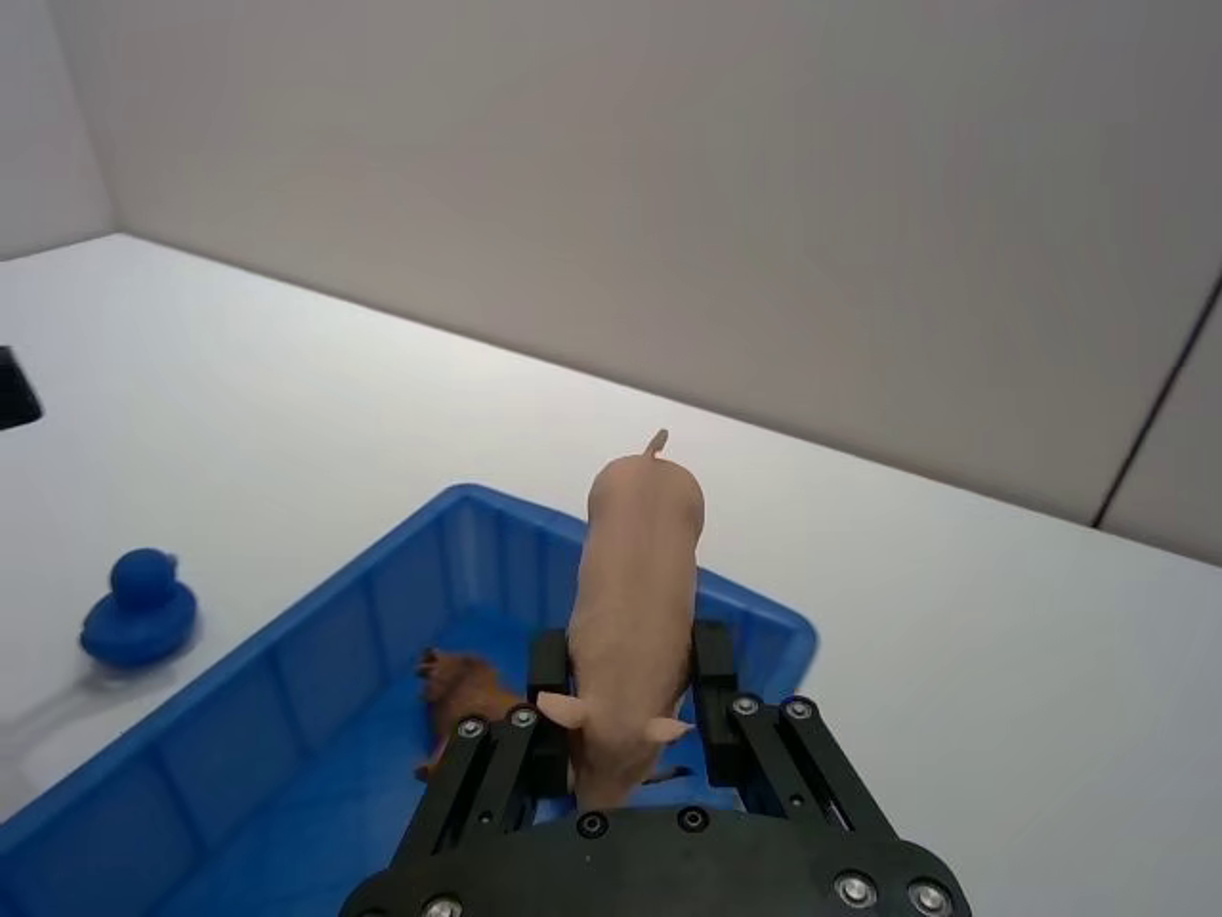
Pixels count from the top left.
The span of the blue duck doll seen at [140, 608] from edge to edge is 4.3 cm.
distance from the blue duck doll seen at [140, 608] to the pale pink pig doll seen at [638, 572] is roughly 28.5 cm
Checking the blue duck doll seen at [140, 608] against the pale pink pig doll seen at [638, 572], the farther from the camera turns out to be the blue duck doll.
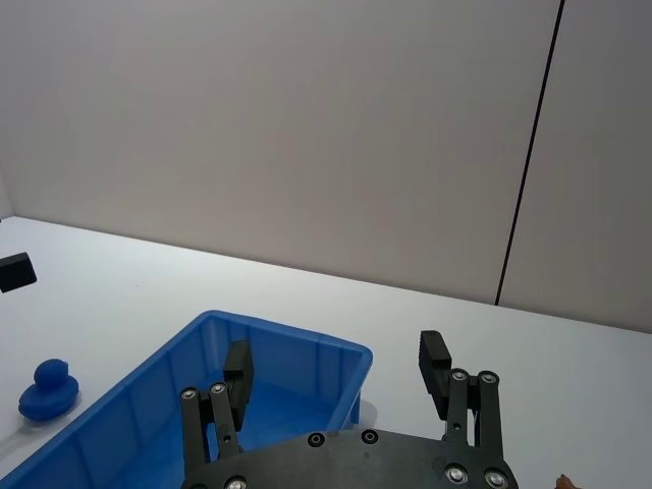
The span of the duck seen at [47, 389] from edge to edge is 4.1 cm.
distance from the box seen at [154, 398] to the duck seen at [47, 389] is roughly 11.4 cm
